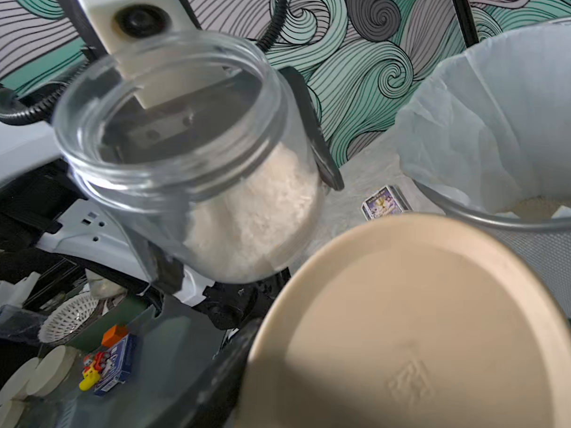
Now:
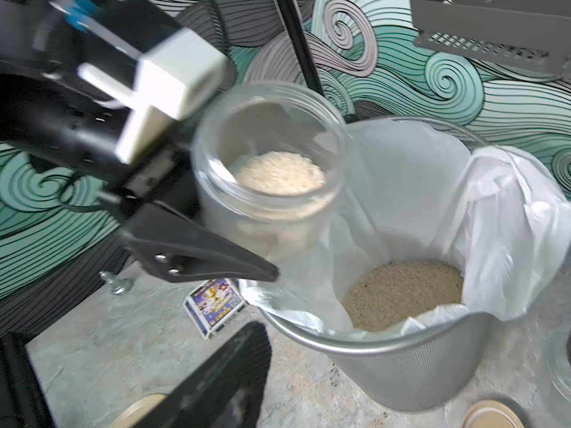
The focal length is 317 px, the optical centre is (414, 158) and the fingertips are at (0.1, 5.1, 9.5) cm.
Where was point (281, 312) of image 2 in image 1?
[432, 186]
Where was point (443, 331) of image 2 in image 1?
out of view
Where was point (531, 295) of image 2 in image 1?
out of view
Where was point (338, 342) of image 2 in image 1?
[483, 215]
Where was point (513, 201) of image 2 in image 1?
out of view
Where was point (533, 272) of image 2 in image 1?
out of view
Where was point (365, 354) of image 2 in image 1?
[509, 228]
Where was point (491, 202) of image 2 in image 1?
out of view
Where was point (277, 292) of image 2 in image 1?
[428, 173]
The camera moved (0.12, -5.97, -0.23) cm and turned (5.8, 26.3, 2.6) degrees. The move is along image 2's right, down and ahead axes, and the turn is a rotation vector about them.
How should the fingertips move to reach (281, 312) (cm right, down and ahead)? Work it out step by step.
Same point in image 1: (432, 186)
Lens distortion: small, but non-square pixels can throw off triangulation
Estimated depth ≈ 24.0 cm
Right of the camera ≈ -10.1 cm
Down from the camera ≈ 11.0 cm
From the fingertips = (right, down, depth) − fingertips = (-10.1, 11.0, 24.0) − (0.1, 5.1, 9.5) = (-10.2, 5.9, 14.5) cm
Between the fingers? no
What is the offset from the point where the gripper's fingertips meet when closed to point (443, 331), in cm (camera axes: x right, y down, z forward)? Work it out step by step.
Same point in image 1: out of view, so can't triangulate
Estimated depth ≈ 21.9 cm
Right of the camera ≈ 2.0 cm
Down from the camera ≈ 11.2 cm
From the fingertips = (right, down, depth) − fingertips = (2.0, 11.2, 21.9) − (0.1, 5.1, 9.5) = (1.9, 6.1, 12.4) cm
Between the fingers? no
